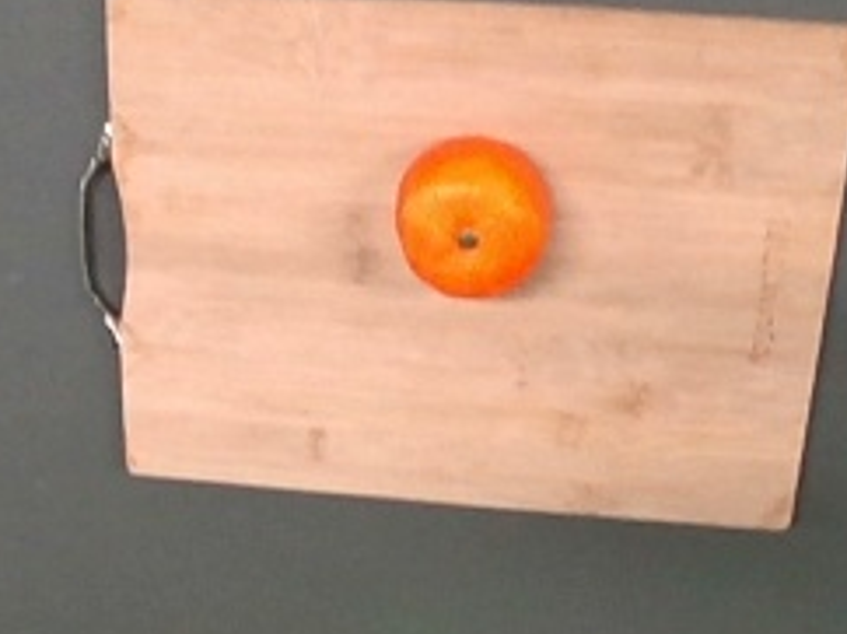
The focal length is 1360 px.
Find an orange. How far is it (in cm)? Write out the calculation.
Pixel: (474, 211)
Opposite edges: (474, 138), (474, 295)
Span in pixels = 295 - 138 = 157 px
Real span ≈ 6.7 cm
Depth = focal length × real span / span in pixels = 1360 × 6.7 / 157 = 58.0 cm
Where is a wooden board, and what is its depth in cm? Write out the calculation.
Pixel: (638, 387)
Opposite edges: (126, 232), (827, 278)
Span in pixels = √((827 - 126)² + (278 - 232)²) = 703 px
Real span ≈ 32.4 cm
Depth = focal length × real span / span in pixels = 1360 × 32.4 / 703 = 62.7 cm
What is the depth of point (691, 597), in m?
0.689
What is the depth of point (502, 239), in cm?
56.3
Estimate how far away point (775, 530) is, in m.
0.662
